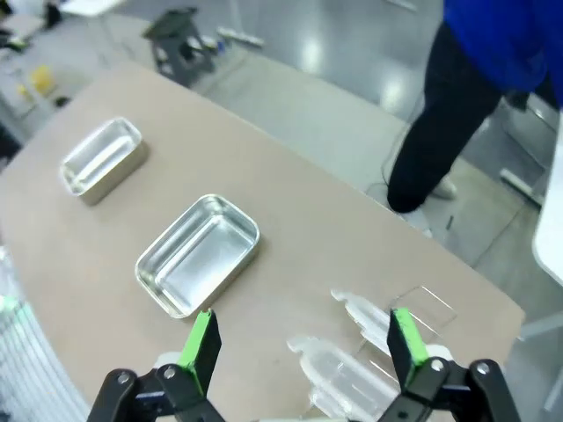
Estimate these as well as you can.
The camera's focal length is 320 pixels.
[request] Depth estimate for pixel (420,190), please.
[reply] 1.17 meters.
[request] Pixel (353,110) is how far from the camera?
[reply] 1.85 meters.
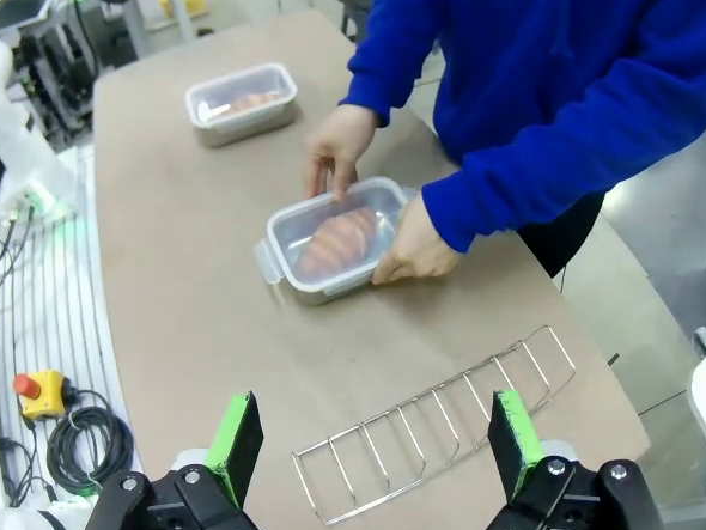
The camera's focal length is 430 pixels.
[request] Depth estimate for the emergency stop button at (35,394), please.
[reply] 0.55 meters.
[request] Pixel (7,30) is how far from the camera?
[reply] 1.49 meters.
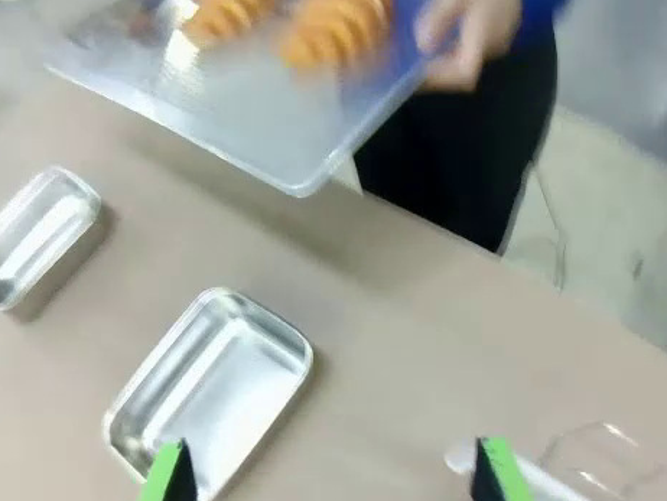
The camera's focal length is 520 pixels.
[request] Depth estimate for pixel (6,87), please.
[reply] 2.36 meters.
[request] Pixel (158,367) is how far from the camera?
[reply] 0.46 meters.
